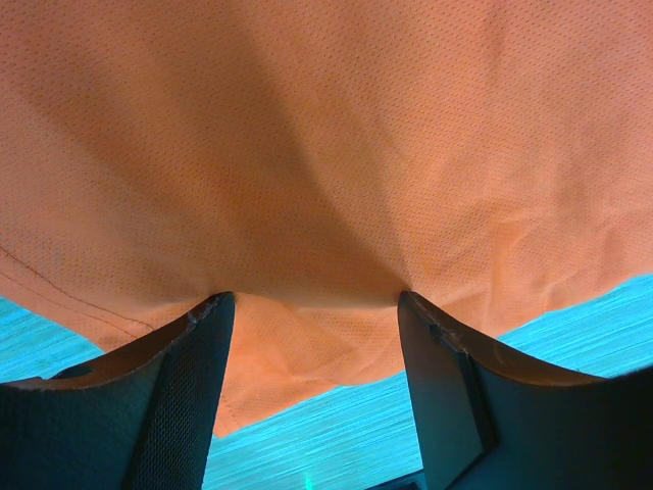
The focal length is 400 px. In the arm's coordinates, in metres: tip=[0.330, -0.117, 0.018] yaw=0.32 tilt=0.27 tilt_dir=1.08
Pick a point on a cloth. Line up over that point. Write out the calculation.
Cloth: at (316, 158)
Going straight down, the gripper lands at: (316, 289)
Error right in the image ~ 0.001 m
Error up in the image ~ 0.053 m
Image right, in the arm's axes = (cos(yaw), sin(yaw)) = (cos(0.32), sin(0.32)) = (0.949, 0.315)
Image up, in the arm's axes = (-sin(yaw), cos(yaw)) = (-0.315, 0.949)
Move = error right * image right + error up * image up = 0.001 * (0.949, 0.315) + 0.053 * (-0.315, 0.949) = (-0.016, 0.051) m
Goal = tip + move = (0.330, -0.117) + (-0.016, 0.051) = (0.314, -0.066) m
Length of the move = sqrt((-0.016)**2 + 0.051**2) = 0.053 m
Lined up before moving (within 0.02 m)? 0.053 >= 0.02, so no
